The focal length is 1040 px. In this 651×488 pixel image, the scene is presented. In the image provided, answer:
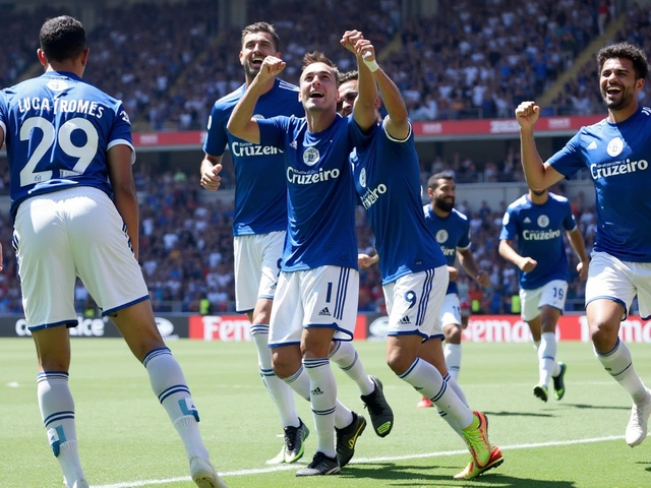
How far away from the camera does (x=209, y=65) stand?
41688 mm

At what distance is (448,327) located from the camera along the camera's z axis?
1128 cm

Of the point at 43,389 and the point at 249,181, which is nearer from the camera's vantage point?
the point at 43,389

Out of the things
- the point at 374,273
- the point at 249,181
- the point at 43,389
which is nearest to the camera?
the point at 43,389

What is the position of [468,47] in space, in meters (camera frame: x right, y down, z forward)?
(5.26, -7.24, 38.22)

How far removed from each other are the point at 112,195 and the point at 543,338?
731cm

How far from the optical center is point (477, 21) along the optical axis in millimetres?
39000

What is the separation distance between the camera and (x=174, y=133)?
129 ft

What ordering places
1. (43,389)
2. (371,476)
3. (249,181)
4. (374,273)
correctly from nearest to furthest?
(43,389), (371,476), (249,181), (374,273)

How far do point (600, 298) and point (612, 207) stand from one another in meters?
0.61

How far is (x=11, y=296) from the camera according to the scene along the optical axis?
35531mm

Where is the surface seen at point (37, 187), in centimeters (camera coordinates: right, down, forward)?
(-147, -29, 529)

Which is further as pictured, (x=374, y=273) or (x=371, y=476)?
(x=374, y=273)

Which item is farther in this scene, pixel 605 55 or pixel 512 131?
pixel 512 131

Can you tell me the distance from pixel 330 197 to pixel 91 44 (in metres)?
40.2

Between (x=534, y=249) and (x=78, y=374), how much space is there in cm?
782

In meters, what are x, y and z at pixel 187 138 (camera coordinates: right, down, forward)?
(-5.18, -3.96, 39.06)

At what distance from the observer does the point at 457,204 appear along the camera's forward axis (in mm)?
34938

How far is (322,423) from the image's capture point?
256 inches

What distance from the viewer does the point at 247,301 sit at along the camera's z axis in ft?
25.7

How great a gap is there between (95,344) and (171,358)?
74.4ft

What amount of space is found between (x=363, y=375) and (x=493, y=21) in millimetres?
33025

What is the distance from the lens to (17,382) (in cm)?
1466
